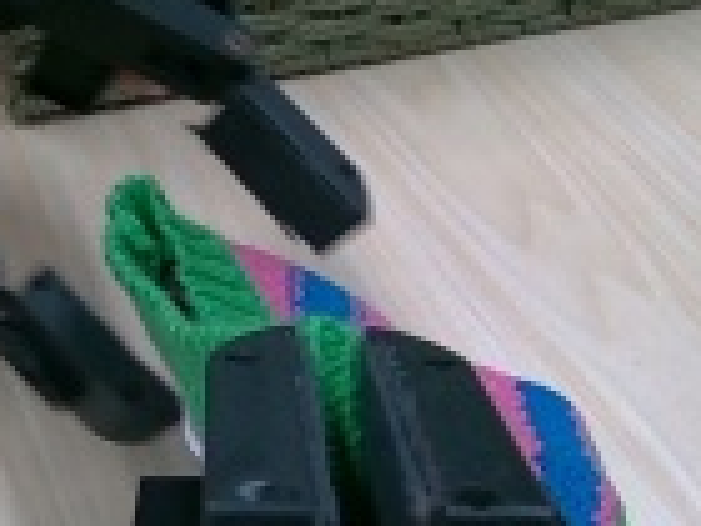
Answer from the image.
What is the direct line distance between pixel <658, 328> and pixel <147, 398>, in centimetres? 16.5 centimetres
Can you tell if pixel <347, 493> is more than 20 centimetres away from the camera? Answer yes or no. No
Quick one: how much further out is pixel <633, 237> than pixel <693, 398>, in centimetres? 4.8 centimetres
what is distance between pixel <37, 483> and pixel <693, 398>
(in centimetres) 16.8 centimetres
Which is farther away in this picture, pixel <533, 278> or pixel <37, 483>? Pixel <533, 278>
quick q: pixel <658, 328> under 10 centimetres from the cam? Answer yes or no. No
